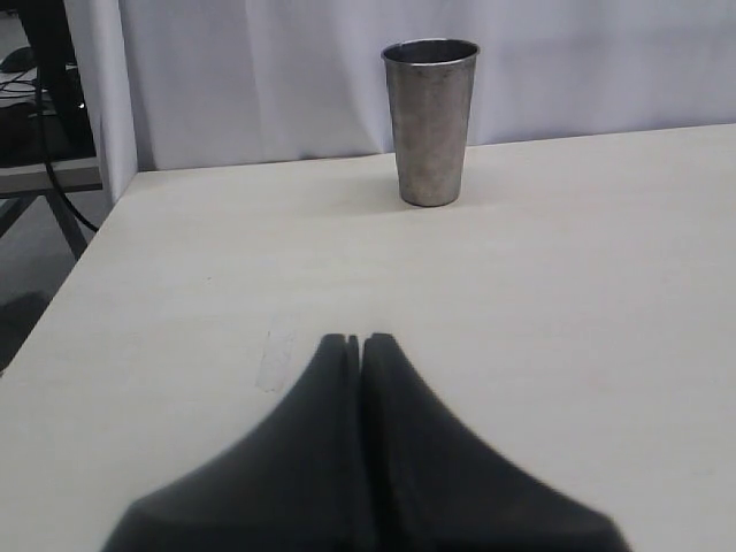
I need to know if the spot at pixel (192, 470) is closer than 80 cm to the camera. Yes
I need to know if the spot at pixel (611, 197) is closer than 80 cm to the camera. Yes
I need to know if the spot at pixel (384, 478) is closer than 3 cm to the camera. No
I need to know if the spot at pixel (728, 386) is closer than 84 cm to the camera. Yes
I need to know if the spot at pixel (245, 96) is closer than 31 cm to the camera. No
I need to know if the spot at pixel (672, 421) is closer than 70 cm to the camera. Yes
